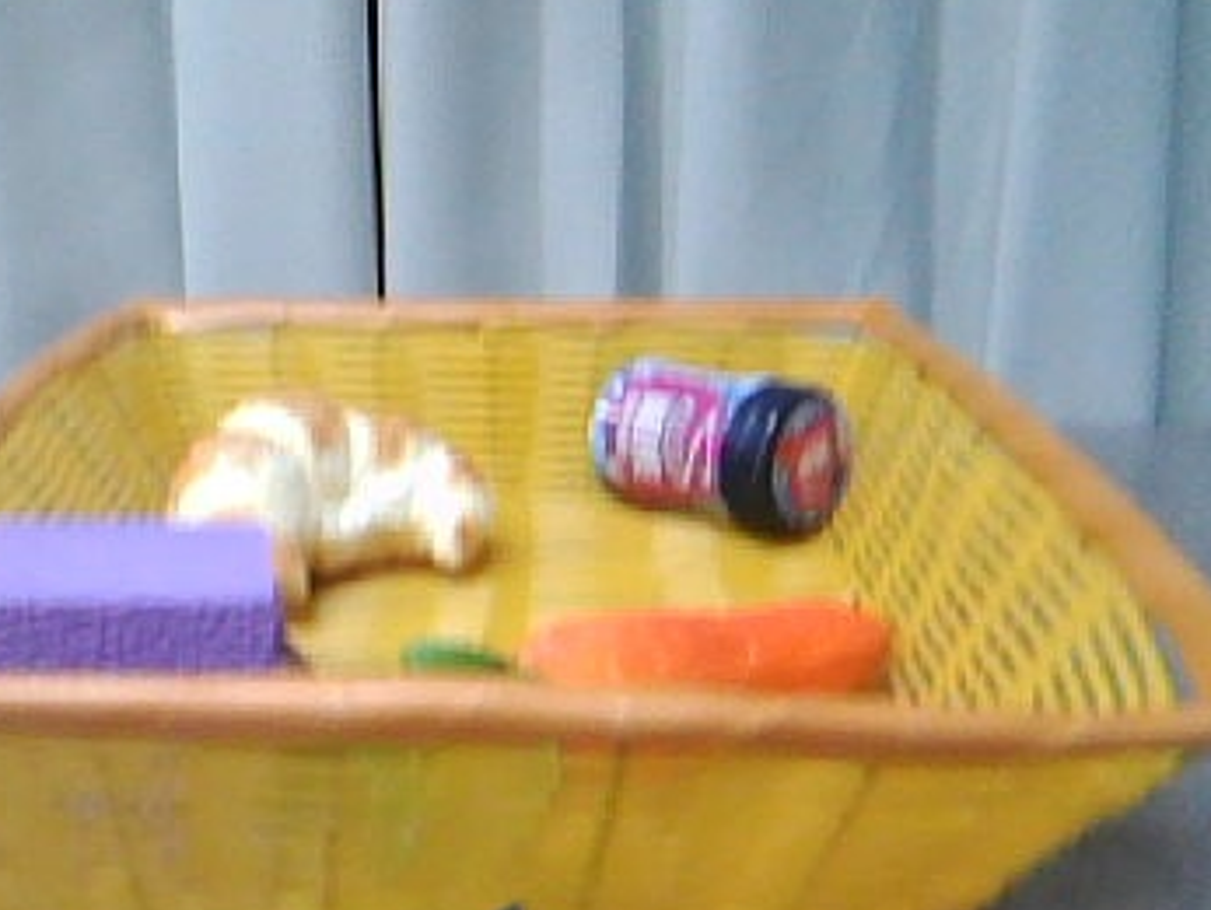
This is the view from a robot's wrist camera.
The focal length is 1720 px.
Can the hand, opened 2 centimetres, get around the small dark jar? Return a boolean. false
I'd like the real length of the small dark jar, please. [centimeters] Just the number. 8.8
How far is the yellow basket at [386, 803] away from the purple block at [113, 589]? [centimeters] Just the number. 7.6
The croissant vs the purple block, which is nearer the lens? purple block
